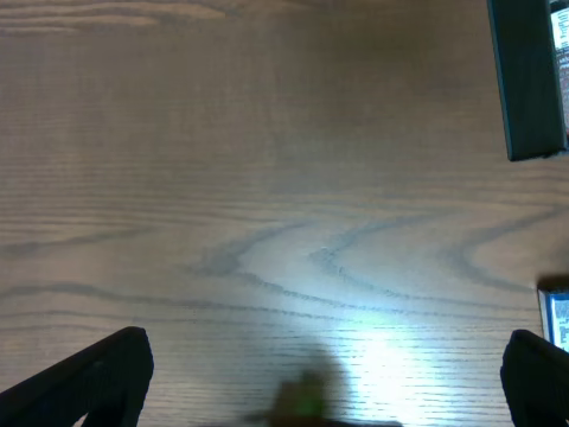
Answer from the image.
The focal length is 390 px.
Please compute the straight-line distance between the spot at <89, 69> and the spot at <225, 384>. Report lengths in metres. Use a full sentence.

Measured in 3D, the distance from the spot at <89, 69> to the spot at <225, 384> is 0.315 metres.

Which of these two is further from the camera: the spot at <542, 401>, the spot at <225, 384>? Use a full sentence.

Between the spot at <542, 401> and the spot at <225, 384>, the object deeper in the scene is the spot at <225, 384>.

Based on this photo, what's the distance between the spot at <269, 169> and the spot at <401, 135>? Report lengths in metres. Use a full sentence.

As the crow flies, the spot at <269, 169> to the spot at <401, 135> is 0.117 metres.

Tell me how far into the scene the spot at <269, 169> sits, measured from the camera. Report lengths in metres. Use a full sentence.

The z-distance from the camera to the spot at <269, 169> is 0.341 metres.

